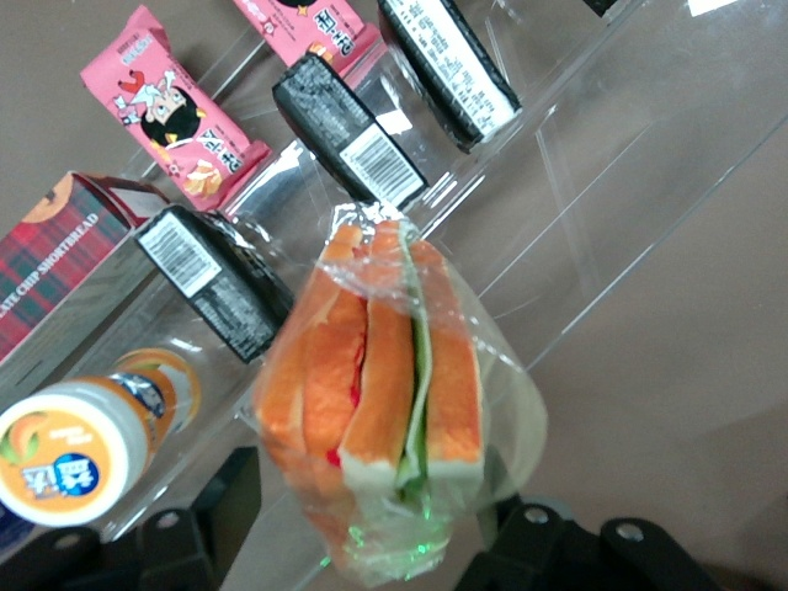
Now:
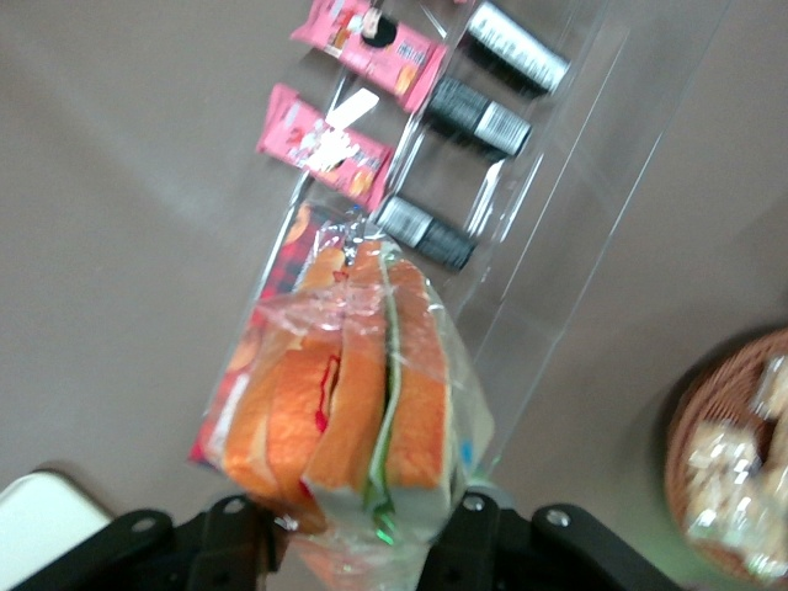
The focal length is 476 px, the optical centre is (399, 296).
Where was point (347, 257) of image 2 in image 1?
moved
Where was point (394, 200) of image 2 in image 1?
[174, 215]
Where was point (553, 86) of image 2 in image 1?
[486, 132]
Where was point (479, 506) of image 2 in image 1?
on the gripper
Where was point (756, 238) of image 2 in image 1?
[728, 443]
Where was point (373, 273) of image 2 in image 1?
moved
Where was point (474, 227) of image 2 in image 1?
hidden
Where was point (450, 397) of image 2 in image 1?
moved
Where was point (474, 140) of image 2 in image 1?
[338, 170]
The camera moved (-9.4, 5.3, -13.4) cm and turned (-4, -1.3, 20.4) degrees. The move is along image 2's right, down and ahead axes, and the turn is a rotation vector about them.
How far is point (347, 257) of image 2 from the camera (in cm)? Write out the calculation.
In image 1: it moved, so can't triangulate
Depth by eye ≈ 19.0 cm
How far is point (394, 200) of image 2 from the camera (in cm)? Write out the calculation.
In image 1: (174, 215)
Lens distortion: small
Without the rotation = (174, 215) rotated by (4, 1.3, -20.4) degrees = (165, 264)
Disparity in x = 165 − 394 = -229 px
Pixels from centre = 165 − 399 = -234 px
Depth = (focal length × move right − pixels from centre × move ahead) / disparity = (476 × (-9.4) − (-234) × (-13.4)) / (-229) = (-4474.4 − 3135.6) / (-229) = -7610 / (-229) = 33.2 cm
